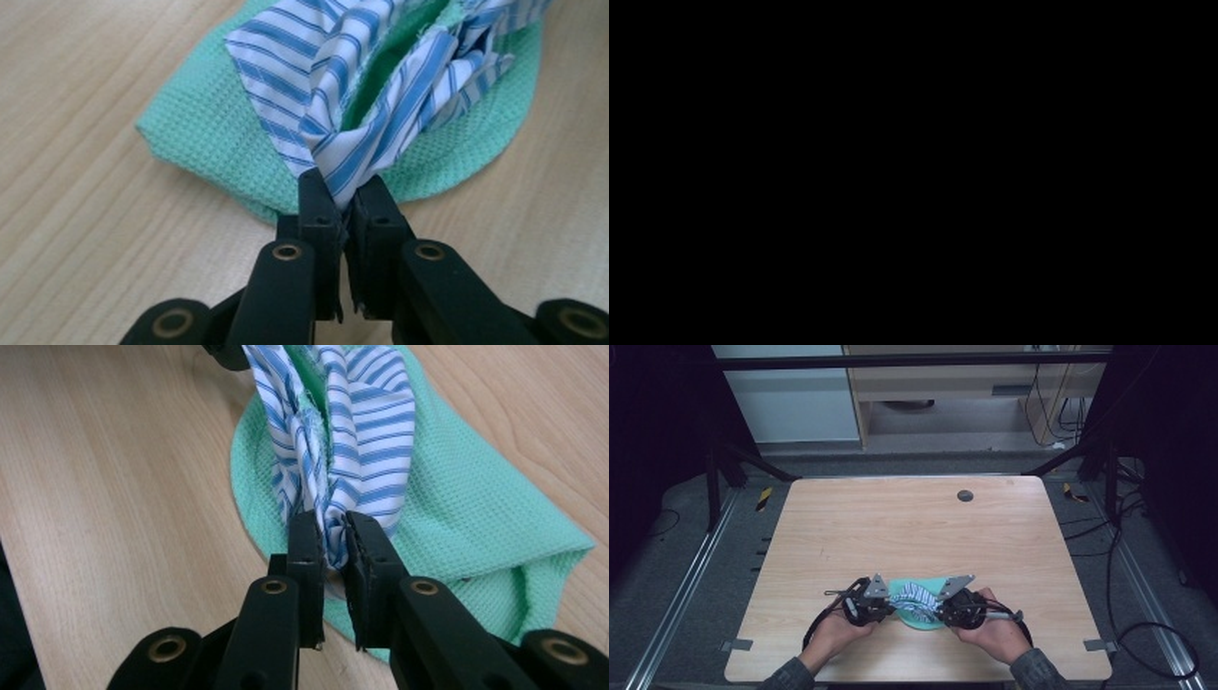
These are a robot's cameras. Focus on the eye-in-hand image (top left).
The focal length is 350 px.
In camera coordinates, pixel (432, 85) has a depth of 0.095 m.
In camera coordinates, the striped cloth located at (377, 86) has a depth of 0.096 m.
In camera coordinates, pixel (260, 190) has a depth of 0.109 m.
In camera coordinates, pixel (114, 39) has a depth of 0.158 m.
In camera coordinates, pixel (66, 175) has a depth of 0.134 m.
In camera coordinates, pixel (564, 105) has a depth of 0.143 m.
